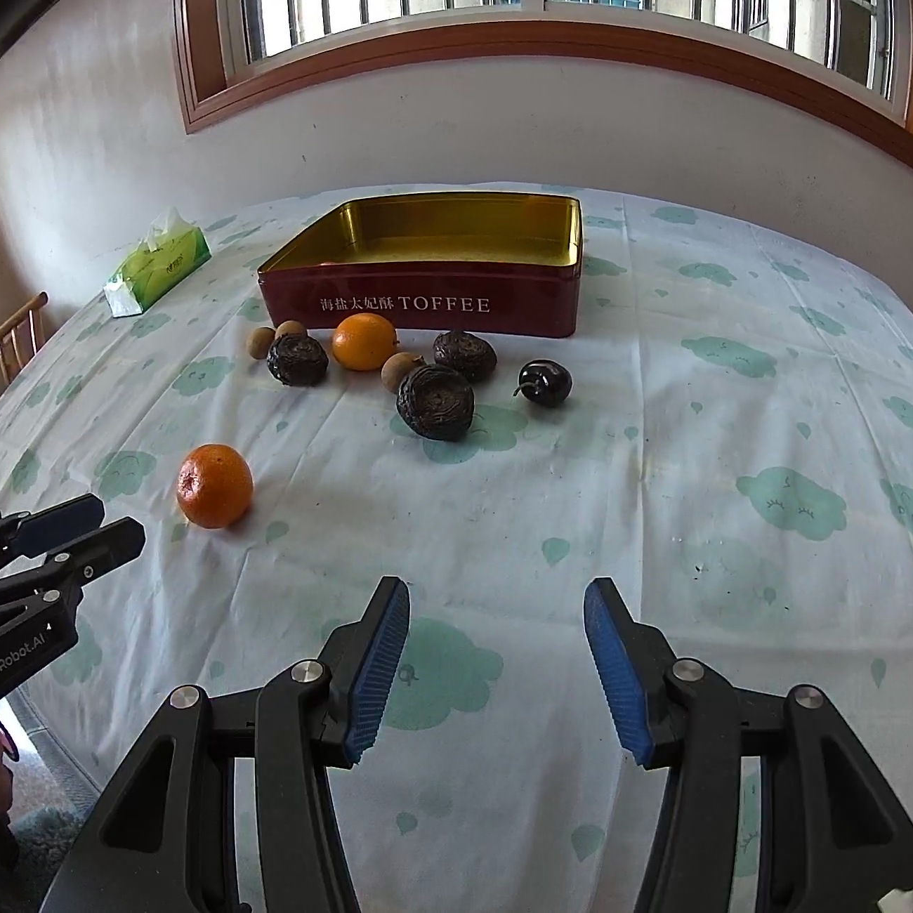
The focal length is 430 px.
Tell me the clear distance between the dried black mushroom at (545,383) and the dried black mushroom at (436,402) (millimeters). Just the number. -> 26
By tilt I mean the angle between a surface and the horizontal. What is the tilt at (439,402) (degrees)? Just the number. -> 24
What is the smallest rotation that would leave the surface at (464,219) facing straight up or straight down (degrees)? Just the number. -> 87
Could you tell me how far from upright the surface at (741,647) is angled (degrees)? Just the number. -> 90
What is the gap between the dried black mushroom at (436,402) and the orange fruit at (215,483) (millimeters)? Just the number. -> 78
